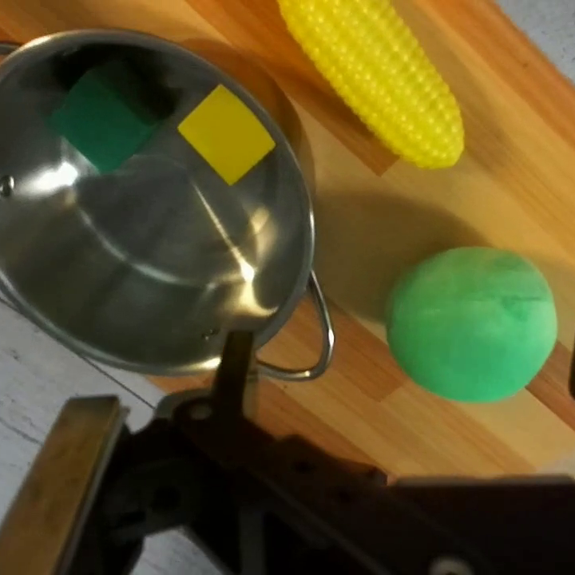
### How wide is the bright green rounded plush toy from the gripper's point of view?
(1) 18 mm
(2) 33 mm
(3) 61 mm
(3) 61 mm

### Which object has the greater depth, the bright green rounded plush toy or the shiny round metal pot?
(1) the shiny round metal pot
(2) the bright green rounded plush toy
(1) the shiny round metal pot

